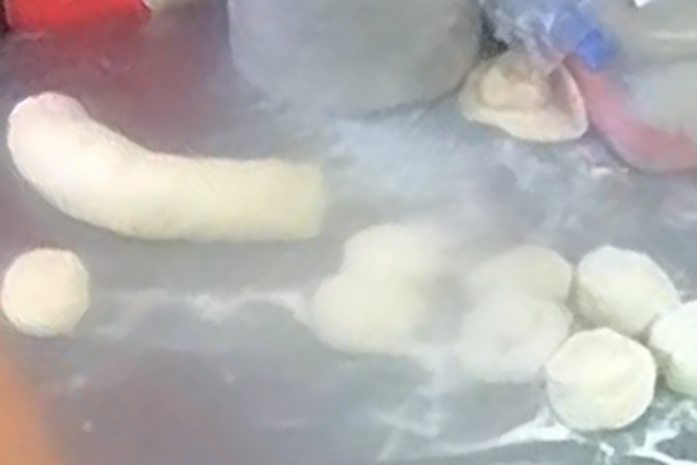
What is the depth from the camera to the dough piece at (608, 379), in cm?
67.5
